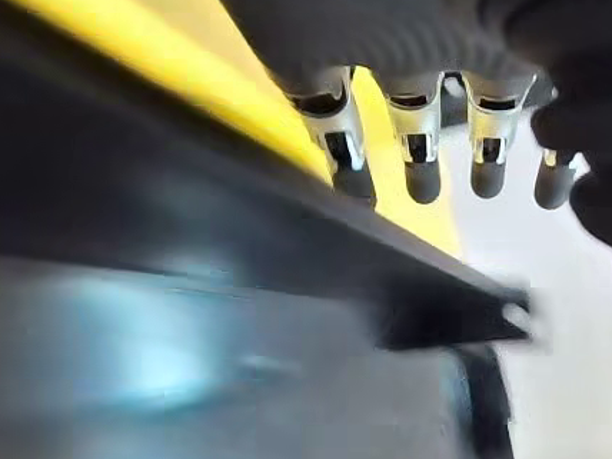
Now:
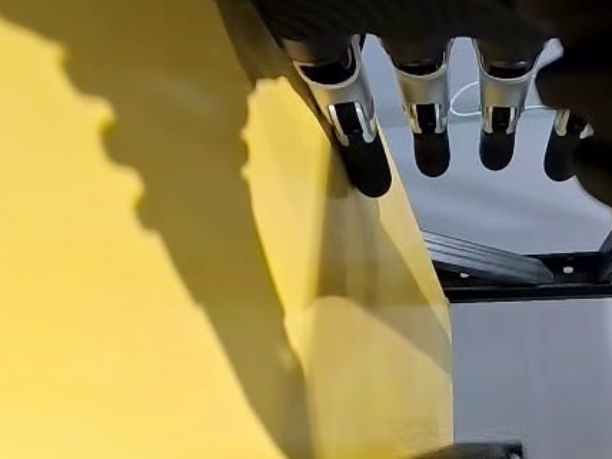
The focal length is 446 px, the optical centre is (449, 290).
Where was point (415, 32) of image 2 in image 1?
on the gripper
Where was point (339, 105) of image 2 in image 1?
moved
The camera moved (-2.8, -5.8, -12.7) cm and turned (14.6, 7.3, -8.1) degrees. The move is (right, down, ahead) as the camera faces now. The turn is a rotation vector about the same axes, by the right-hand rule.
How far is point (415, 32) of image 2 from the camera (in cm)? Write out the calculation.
In image 1: it moves with the camera, so can't triangulate
Estimated depth ≈ 8.6 cm
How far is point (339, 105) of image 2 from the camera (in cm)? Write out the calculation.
In image 1: it moved, so can't triangulate
Estimated depth ≈ 13.0 cm
